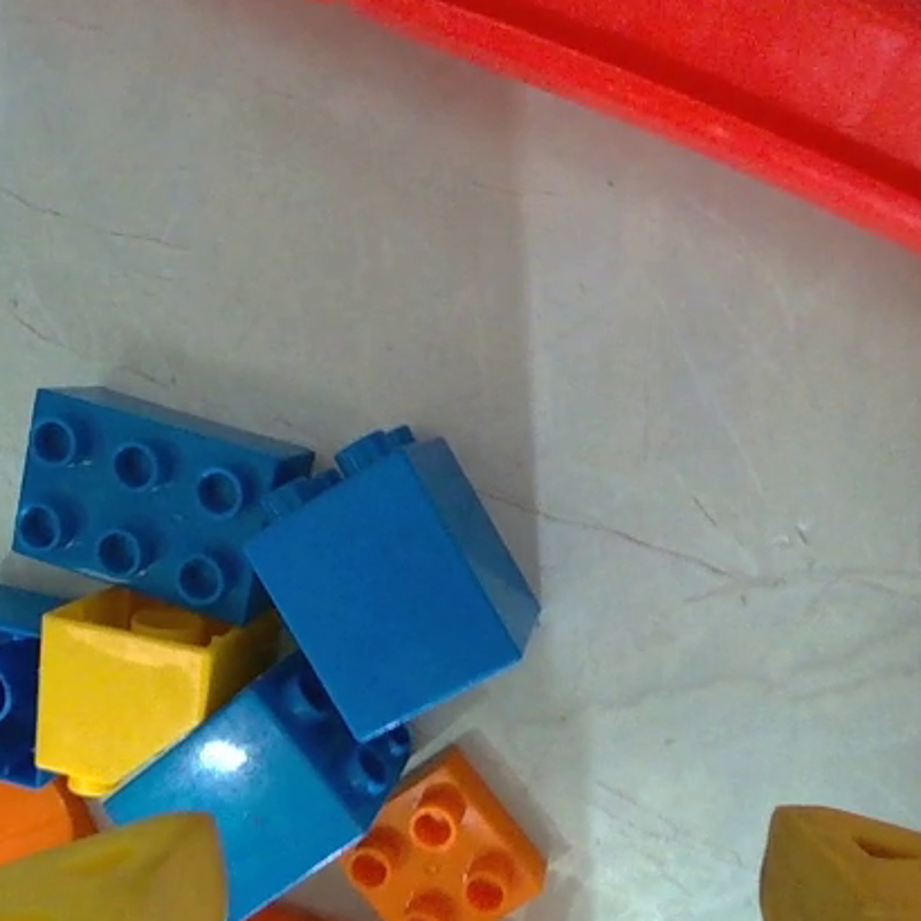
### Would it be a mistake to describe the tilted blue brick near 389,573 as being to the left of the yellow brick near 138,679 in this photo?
yes

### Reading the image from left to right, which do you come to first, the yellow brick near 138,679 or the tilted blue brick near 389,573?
the yellow brick

